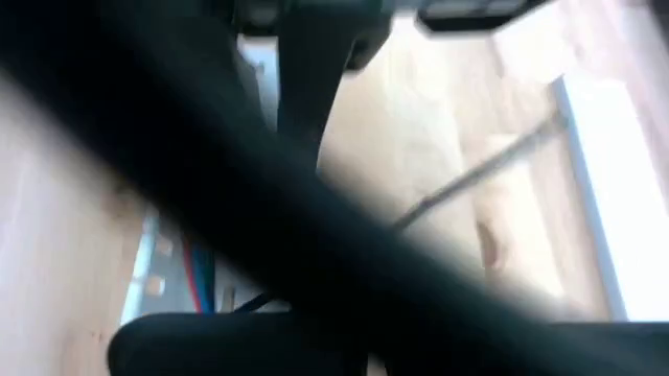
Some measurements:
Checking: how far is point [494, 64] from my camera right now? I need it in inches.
Approx. 9.3 inches
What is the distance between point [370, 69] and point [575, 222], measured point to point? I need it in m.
Approx. 0.158 meters
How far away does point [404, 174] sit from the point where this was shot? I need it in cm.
Approx. 19.0 centimeters
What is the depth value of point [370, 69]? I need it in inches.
Approx. 8.3 inches
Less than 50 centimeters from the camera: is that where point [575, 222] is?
Yep
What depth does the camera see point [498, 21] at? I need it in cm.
Approx. 11.4 centimeters
